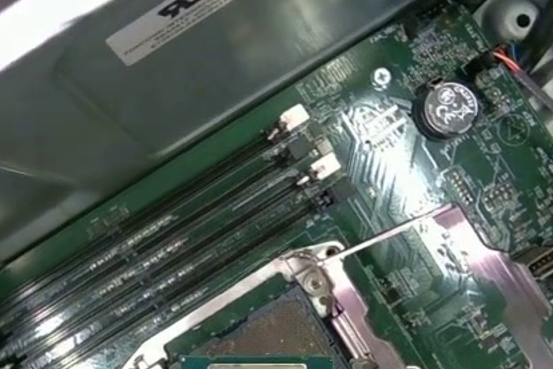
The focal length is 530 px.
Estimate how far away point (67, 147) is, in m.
0.130
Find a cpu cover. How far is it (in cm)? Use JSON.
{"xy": [506, 289], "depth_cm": 14.7}
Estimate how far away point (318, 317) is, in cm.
19.7
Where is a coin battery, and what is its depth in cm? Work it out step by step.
Position in the image: (446, 103)
Opposite edges: (414, 110), (478, 110)
Size in the image = 478 - 414 = 64 px
Physical size ≈ 2.4 cm
Depth = focal length × physical size / size in the image = 530 × 2.4 / 64 = 19.9 cm
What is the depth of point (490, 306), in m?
0.201
